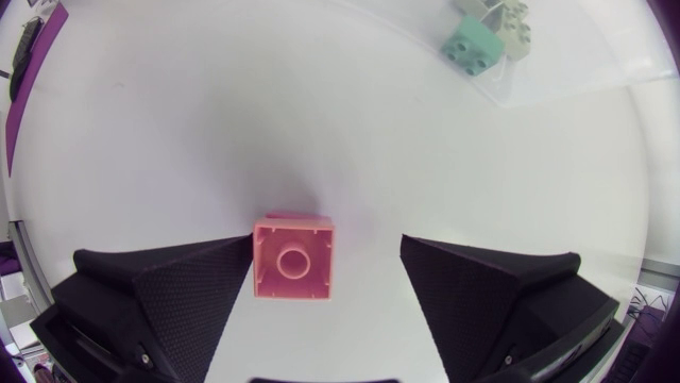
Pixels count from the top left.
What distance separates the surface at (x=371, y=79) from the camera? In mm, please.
Approximately 137 mm.
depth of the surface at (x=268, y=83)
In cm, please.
Approximately 13.6 cm.
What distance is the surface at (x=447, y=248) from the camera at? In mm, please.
Approximately 71 mm.
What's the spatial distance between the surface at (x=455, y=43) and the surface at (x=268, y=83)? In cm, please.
Approximately 11.8 cm.
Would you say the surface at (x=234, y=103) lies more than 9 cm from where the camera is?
Yes.
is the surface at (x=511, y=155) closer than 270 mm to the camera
Yes.
